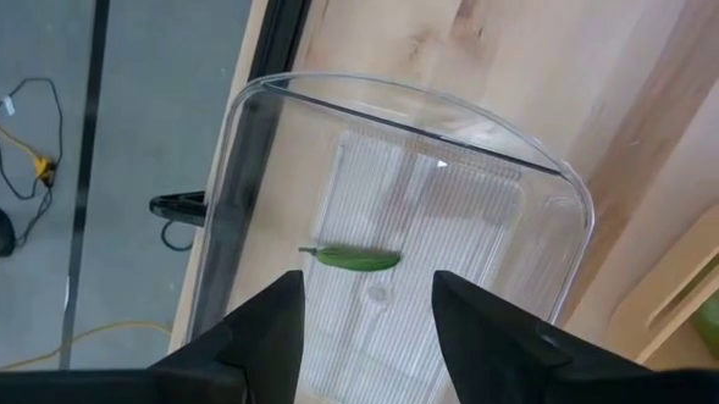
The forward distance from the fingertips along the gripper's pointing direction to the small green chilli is 154 mm.
